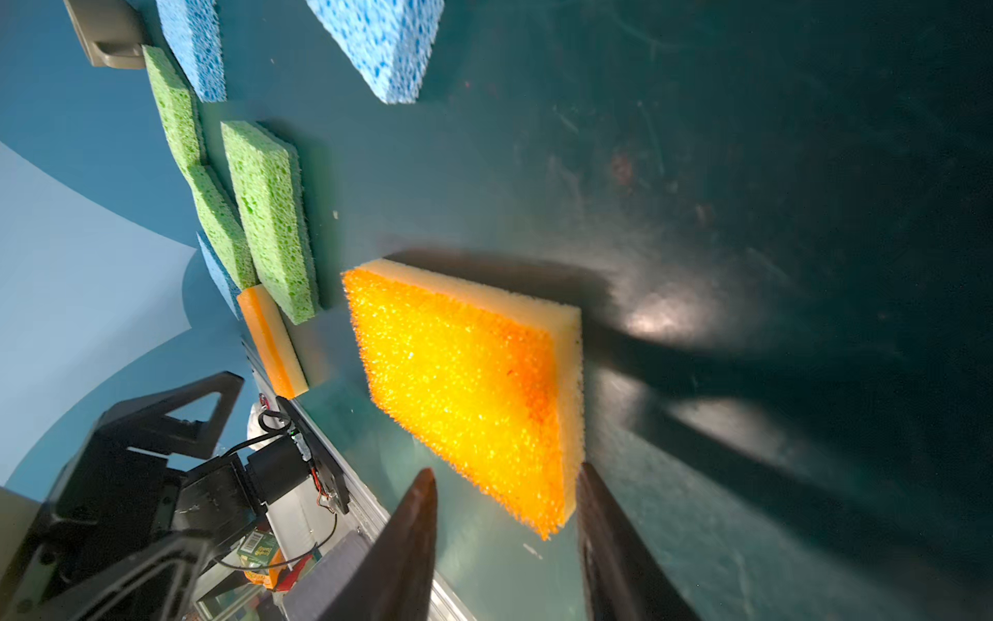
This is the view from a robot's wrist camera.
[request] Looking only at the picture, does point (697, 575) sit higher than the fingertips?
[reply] no
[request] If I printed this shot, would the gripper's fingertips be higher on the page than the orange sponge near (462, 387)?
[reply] no
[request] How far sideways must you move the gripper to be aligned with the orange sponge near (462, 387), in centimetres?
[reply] left 1 centimetre
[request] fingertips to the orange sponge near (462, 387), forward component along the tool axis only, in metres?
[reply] 0.03 metres
